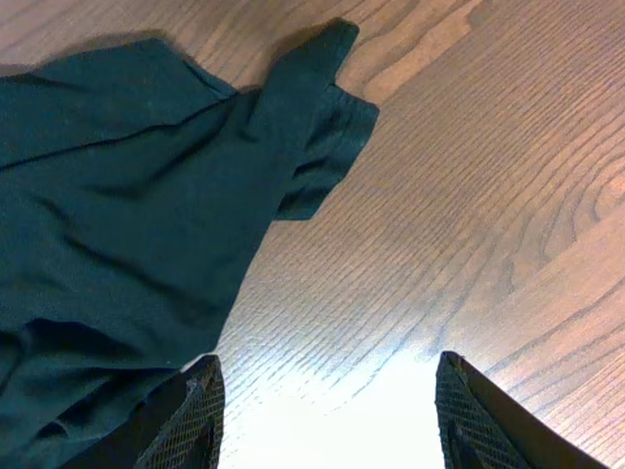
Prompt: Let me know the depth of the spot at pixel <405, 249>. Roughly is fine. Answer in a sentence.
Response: From the viewpoint of this photo, the spot at pixel <405, 249> is 32 cm away.

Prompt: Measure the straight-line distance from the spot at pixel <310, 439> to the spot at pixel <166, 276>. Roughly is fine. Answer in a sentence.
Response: The straight-line distance between the spot at pixel <310, 439> and the spot at pixel <166, 276> is 17 cm.

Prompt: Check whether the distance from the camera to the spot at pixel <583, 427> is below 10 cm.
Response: No.

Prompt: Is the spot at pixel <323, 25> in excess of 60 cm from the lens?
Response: No.

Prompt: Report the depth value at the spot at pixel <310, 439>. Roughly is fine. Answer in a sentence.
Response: Along the camera's viewing axis, the spot at pixel <310, 439> is 33 cm out.

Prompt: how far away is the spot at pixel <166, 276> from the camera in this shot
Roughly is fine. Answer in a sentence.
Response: The spot at pixel <166, 276> sits 32 cm from the camera.

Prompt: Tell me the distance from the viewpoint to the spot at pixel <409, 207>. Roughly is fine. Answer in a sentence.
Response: The spot at pixel <409, 207> lies at roughly 32 cm from the camera.

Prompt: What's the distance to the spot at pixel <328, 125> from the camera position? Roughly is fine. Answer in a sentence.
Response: The spot at pixel <328, 125> sits 31 cm from the camera.

